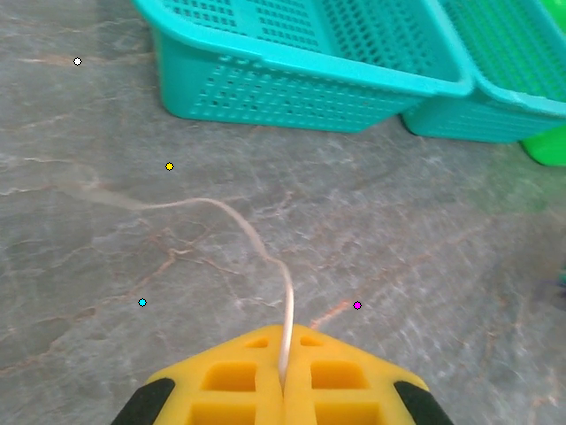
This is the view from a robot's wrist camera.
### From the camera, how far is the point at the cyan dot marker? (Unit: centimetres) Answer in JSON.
{"result_cm": 20.3}

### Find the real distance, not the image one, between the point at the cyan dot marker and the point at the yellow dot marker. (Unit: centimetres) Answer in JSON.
{"result_cm": 9.6}

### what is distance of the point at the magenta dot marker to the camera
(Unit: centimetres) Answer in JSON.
{"result_cm": 26.7}

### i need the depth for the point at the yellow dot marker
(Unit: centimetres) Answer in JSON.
{"result_cm": 24.7}

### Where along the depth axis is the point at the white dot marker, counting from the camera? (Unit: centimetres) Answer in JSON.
{"result_cm": 25.1}

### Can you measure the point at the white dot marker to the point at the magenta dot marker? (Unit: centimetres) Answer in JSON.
{"result_cm": 27.6}

